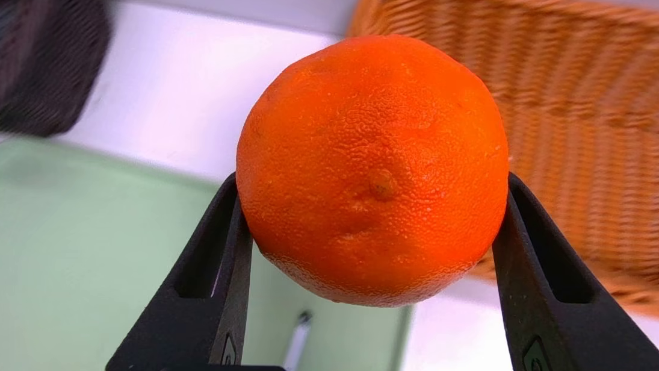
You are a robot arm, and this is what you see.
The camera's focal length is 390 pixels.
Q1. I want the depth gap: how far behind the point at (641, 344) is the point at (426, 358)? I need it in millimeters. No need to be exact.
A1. 211 millimetres

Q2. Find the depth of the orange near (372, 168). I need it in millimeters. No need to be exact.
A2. 78 millimetres

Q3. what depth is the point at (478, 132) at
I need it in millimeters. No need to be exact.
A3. 84 millimetres

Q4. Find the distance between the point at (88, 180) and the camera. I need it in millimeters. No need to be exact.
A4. 337 millimetres

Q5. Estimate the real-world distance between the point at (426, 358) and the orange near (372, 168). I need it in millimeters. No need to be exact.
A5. 247 millimetres

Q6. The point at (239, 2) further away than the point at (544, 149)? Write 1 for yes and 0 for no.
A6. 1

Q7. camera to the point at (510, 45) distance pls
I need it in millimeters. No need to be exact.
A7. 289 millimetres

